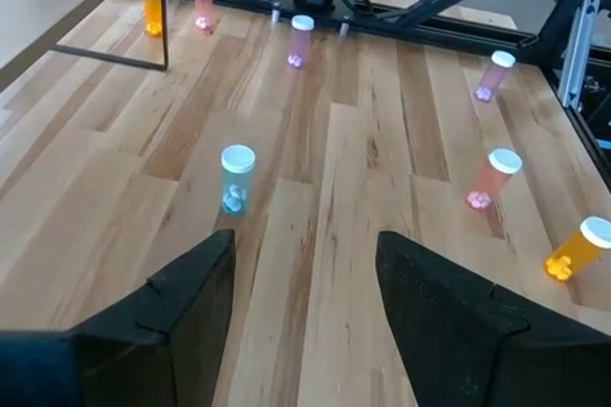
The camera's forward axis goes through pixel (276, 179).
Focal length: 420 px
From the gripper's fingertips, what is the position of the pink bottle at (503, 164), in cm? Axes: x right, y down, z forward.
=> (19.3, -3.2, 26.1)
